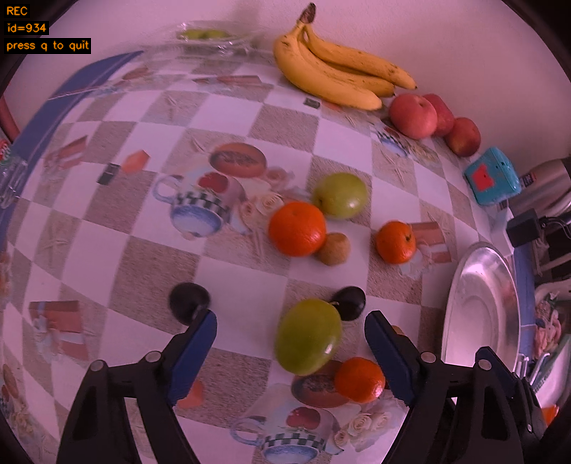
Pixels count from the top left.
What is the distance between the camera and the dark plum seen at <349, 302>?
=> approximately 146 millimeters
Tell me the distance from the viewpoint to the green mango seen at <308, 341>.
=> approximately 117 millimeters
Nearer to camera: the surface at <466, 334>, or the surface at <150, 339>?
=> the surface at <150, 339>
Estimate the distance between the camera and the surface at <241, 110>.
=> approximately 200 millimeters
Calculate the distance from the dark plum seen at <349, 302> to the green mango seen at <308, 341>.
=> approximately 46 millimeters
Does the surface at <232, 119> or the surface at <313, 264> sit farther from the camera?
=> the surface at <232, 119>
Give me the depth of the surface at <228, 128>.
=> approximately 190 millimeters
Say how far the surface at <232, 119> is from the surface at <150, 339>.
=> approximately 217 millimeters
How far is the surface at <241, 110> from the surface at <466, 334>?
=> approximately 366 millimeters
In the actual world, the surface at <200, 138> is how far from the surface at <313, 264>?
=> approximately 161 millimeters
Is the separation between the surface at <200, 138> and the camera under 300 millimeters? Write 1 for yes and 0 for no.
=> 1
